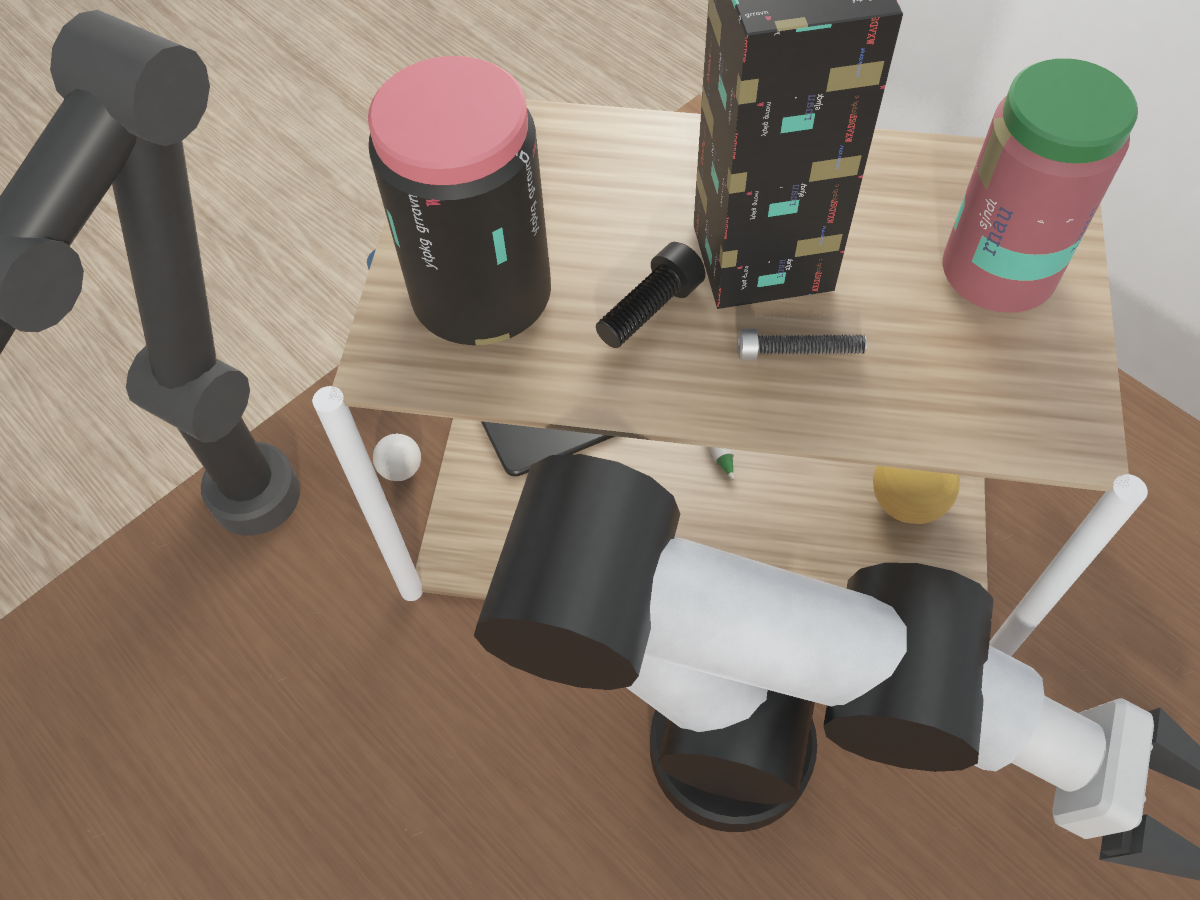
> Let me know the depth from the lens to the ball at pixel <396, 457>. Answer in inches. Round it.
36
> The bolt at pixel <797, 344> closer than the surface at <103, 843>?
Yes
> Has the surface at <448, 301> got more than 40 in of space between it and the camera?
No
